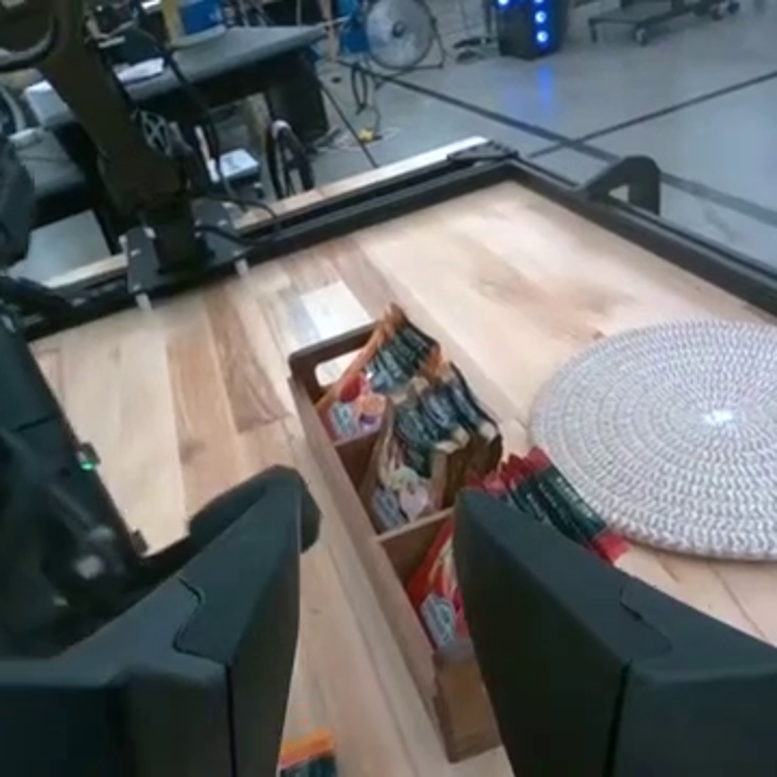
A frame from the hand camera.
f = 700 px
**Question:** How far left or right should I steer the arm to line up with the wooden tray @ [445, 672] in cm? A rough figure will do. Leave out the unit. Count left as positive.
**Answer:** -4

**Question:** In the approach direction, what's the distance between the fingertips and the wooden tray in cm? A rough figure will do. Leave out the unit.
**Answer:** 10

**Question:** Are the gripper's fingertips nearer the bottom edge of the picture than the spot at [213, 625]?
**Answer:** no

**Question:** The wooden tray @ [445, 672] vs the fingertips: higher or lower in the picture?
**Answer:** lower

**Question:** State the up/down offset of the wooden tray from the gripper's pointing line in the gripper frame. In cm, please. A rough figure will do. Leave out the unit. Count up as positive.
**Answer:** -13

